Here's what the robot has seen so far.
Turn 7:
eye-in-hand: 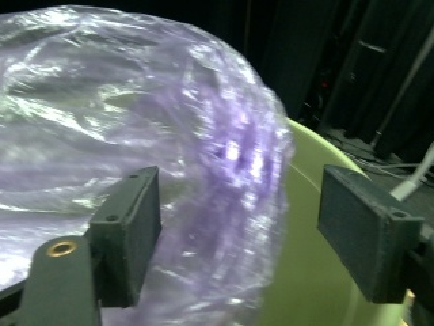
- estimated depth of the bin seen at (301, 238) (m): 0.23
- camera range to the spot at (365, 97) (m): 1.92
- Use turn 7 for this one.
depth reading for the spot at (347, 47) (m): 1.44
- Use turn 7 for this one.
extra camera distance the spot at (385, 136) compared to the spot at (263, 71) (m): 0.38
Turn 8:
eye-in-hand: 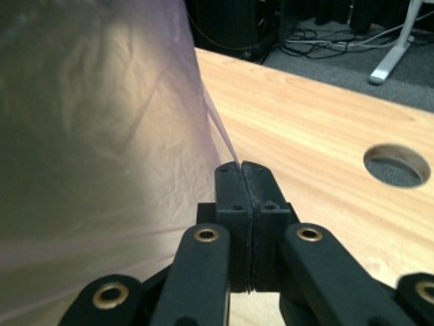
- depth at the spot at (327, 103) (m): 0.31
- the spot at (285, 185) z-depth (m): 0.24
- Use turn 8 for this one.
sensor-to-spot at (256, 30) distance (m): 1.49
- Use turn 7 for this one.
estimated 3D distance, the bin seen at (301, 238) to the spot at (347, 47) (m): 1.47
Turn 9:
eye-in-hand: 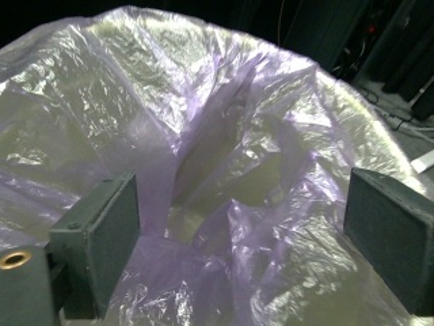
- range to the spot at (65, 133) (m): 0.11
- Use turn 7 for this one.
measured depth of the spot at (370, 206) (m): 0.08
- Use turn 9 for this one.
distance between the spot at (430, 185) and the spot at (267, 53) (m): 1.60
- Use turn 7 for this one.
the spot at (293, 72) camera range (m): 1.46
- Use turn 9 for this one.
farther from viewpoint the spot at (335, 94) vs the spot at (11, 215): spot at (335, 94)
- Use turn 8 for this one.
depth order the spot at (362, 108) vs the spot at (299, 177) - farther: spot at (362, 108)
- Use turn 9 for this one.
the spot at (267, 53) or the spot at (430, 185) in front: spot at (267, 53)
